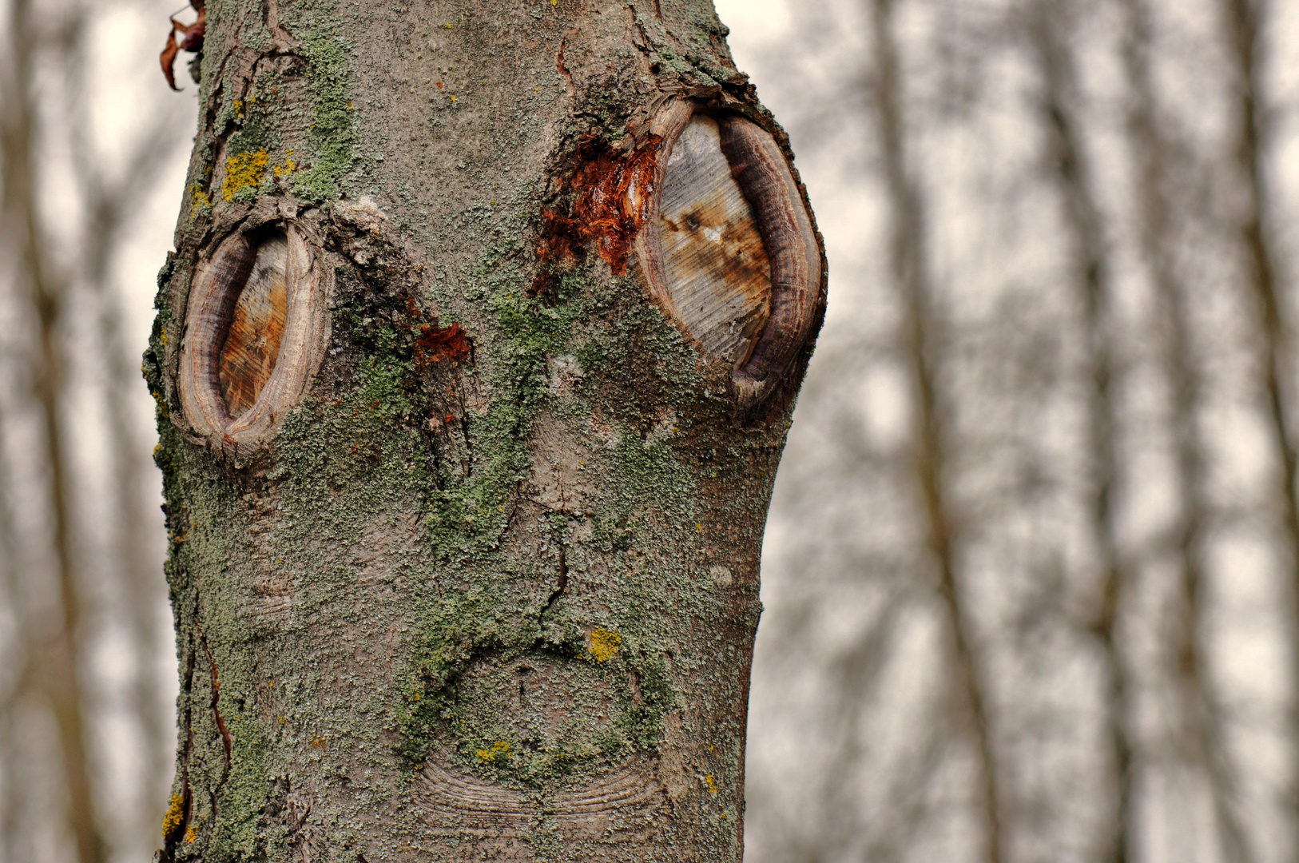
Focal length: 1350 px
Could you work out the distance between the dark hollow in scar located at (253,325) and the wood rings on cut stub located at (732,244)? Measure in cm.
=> A string stretched from the dark hollow in scar located at (253,325) to the wood rings on cut stub located at (732,244) would measure 16.3cm.
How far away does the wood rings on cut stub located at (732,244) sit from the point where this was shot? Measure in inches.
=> Along the camera's viewing axis, the wood rings on cut stub located at (732,244) is 18.0in out.
